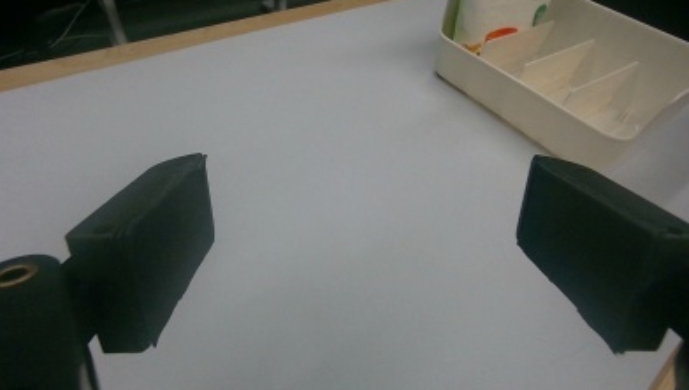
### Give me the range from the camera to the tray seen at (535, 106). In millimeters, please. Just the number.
356

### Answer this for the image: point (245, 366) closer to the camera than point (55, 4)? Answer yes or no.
yes

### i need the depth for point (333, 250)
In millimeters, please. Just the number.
276

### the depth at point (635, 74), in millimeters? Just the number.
392

